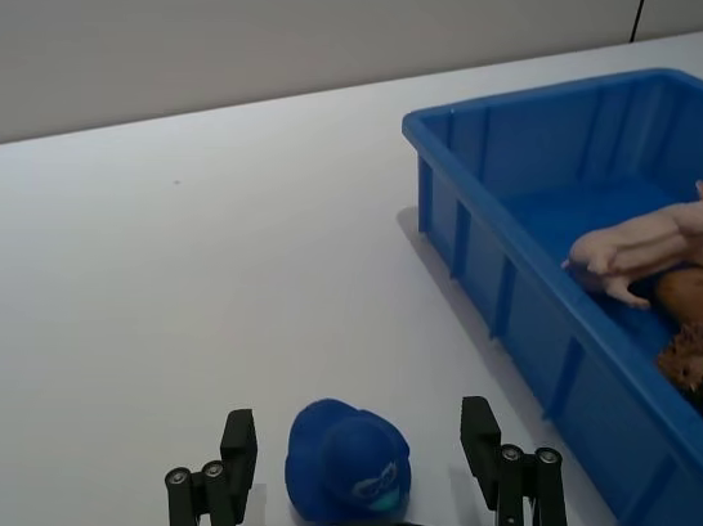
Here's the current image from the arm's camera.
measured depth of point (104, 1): 40.3 centimeters.
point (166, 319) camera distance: 25.9 centimeters.
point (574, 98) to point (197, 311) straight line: 24.3 centimeters.
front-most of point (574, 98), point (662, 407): Point (662, 407).
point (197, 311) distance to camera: 26.3 centimeters.
